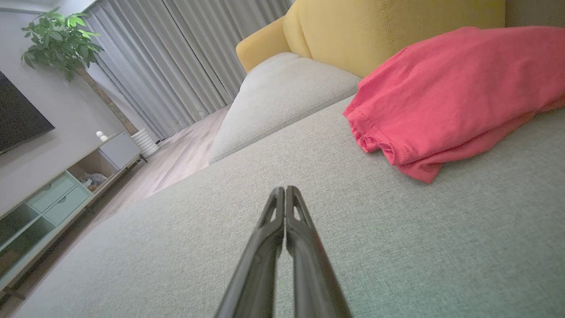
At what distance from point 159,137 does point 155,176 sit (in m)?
2.018

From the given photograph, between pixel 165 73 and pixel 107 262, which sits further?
pixel 165 73

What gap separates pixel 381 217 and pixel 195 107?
3.938m

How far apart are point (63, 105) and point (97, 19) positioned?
4.758 ft

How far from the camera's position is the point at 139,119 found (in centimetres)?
356.2

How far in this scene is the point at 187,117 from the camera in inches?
145.13

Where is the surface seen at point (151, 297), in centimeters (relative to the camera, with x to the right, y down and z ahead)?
(-14.2, 13.1, 22.9)

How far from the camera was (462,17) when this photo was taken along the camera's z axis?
0.456 metres

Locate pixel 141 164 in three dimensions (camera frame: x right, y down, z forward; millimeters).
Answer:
(-1961, -167, 2982)

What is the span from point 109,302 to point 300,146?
0.317 metres

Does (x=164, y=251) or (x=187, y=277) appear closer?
(x=187, y=277)

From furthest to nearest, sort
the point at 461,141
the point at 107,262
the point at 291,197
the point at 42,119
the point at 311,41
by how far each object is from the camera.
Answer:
the point at 42,119, the point at 311,41, the point at 107,262, the point at 461,141, the point at 291,197

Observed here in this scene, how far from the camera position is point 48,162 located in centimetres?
204.4

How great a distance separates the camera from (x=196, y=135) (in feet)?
9.207

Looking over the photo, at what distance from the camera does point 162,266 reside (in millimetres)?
258

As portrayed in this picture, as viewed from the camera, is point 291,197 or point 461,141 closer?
point 291,197

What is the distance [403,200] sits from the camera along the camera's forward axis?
183 millimetres

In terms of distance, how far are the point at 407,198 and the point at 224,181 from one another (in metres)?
0.260

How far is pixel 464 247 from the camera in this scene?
0.140 meters

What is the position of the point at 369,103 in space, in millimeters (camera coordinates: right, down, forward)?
(100, -84, 249)

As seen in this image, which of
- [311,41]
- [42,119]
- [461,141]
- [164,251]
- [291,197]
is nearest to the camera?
[291,197]

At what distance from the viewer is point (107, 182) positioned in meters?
2.256

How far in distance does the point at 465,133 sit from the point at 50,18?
3944 millimetres
